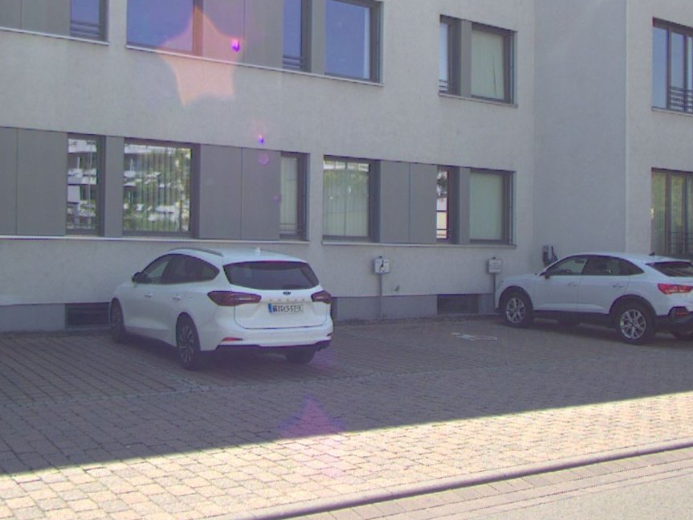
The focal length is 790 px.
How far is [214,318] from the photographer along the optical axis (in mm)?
9177

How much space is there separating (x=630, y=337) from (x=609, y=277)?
1080mm

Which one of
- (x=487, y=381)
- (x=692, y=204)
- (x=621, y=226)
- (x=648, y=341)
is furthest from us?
(x=692, y=204)

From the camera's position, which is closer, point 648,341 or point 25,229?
point 25,229

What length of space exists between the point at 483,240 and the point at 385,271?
9.77 feet

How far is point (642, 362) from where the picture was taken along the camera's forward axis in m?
11.4

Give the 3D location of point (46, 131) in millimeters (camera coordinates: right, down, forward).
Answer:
(-5038, -2062, 12826)

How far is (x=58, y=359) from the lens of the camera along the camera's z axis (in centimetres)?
948

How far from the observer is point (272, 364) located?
9.80 meters

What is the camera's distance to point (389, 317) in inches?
635

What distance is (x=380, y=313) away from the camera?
53.2 feet

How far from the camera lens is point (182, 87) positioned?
14.3 m

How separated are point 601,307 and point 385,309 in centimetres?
416

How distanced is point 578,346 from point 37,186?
29.9 ft

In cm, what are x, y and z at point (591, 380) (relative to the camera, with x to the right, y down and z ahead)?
(285, 135, 955)

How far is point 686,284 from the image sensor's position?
1402cm

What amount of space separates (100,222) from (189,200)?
1826mm

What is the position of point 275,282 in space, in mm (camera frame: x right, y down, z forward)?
(-867, 253, 9429)

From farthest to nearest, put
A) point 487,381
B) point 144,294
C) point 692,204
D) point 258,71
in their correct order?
point 692,204
point 258,71
point 144,294
point 487,381

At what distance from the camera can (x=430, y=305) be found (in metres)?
18.0

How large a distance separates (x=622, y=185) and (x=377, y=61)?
19.5 ft

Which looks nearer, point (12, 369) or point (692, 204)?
point (12, 369)

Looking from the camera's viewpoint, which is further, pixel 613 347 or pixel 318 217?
pixel 318 217
